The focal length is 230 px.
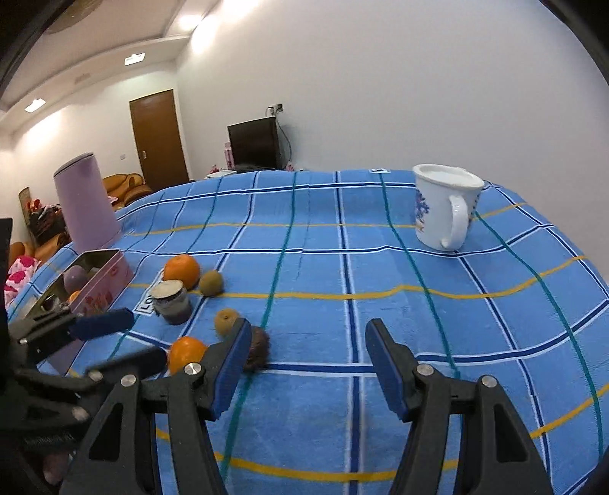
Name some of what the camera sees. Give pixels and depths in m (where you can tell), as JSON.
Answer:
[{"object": "pink tin", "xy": [102, 286]}, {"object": "dark fruit", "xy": [259, 348], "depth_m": 0.154}, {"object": "tall lilac canister", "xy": [86, 201]}, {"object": "white mug", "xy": [444, 206], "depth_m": 0.236}]

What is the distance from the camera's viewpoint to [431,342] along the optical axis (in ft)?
0.51

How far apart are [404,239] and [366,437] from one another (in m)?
0.25

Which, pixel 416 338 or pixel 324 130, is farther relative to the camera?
pixel 324 130

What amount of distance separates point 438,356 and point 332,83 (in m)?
1.60

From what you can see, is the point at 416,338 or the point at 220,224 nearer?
the point at 416,338

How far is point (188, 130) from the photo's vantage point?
3.23 meters

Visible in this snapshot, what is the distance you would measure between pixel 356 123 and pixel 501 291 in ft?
4.50

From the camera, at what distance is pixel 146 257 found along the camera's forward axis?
31.8 centimetres

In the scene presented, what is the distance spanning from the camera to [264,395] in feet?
0.47

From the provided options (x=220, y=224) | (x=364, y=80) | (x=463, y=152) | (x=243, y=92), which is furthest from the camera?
(x=243, y=92)

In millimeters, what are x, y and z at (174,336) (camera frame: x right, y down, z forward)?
(-129, 72, 193)

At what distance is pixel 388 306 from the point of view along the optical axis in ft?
0.65

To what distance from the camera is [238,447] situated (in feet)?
0.36

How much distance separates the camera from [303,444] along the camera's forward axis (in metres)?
0.11

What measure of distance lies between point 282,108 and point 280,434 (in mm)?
2017

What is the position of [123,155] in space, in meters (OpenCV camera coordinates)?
(-3.290, -1.911, 2.891)

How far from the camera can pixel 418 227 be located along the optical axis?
0.960 ft
